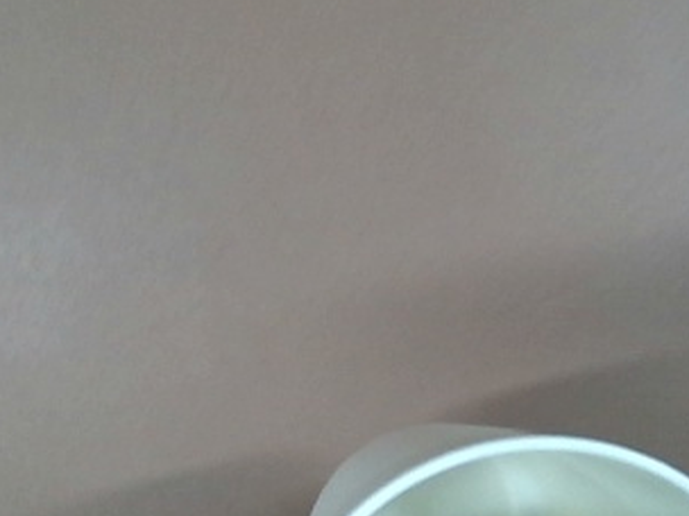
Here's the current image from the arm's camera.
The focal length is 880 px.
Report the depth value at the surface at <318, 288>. Approximately 10.5 inches.
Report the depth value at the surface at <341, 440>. Approximately 10.5 inches.
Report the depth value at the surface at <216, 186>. Approximately 10.5 inches.
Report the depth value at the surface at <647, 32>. Approximately 10.8 inches.
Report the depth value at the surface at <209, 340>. Approximately 10.5 inches.
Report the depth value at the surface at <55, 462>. Approximately 10.4 inches.
